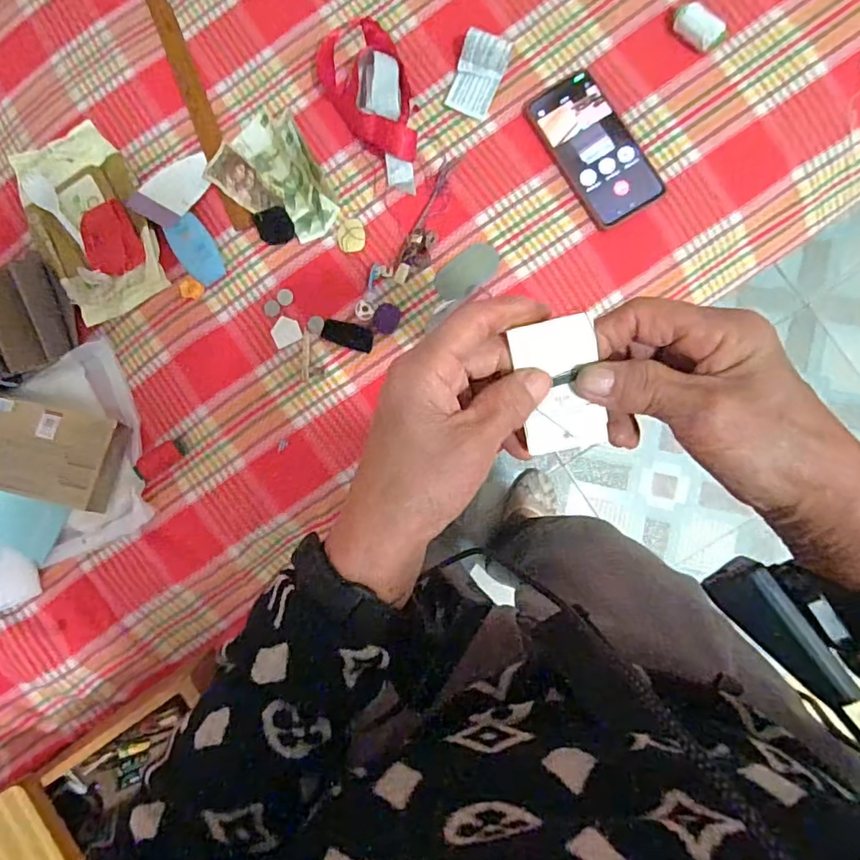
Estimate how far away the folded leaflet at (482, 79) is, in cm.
59.0
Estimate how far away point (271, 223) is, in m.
0.60
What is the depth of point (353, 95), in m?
0.58
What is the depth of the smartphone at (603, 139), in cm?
58.3
